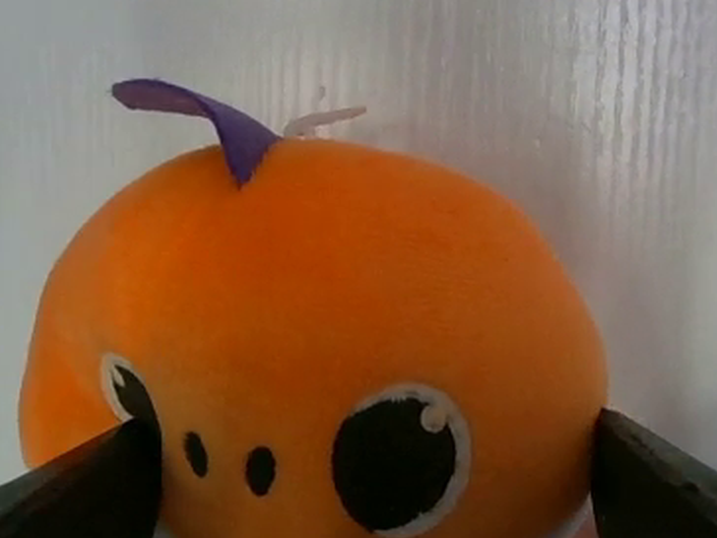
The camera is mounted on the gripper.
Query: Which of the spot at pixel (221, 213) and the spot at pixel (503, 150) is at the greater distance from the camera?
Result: The spot at pixel (503, 150).
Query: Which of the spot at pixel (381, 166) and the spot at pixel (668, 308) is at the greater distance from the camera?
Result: The spot at pixel (668, 308).
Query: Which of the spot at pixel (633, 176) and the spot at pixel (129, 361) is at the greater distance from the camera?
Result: The spot at pixel (633, 176).
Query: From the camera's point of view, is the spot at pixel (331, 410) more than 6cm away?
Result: Yep.
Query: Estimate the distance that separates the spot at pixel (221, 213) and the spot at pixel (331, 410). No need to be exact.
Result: 3cm.
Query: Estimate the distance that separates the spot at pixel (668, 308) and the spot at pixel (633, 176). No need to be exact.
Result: 3cm.
